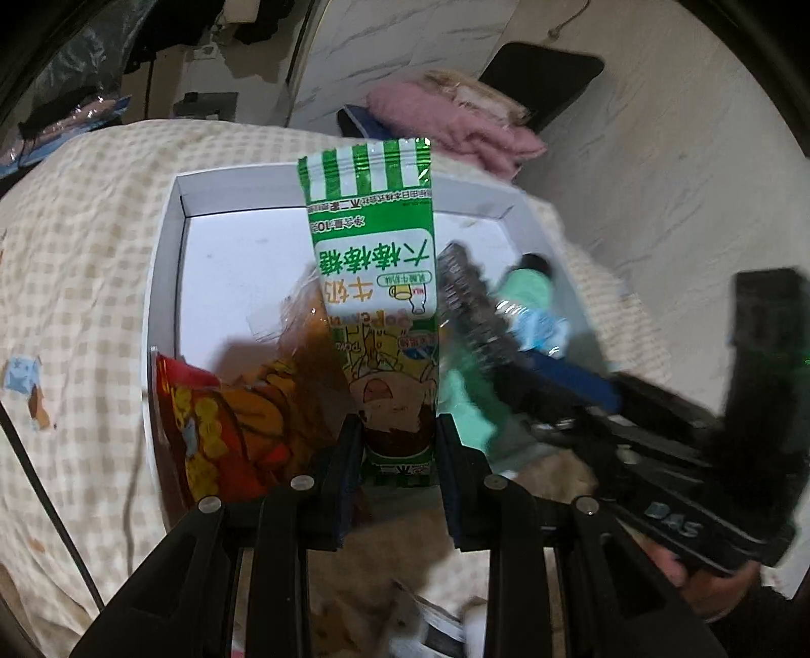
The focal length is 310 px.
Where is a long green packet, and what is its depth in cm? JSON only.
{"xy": [369, 195], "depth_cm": 6.7}
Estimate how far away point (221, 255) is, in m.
0.156
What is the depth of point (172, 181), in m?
0.123
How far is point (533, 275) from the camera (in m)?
0.192
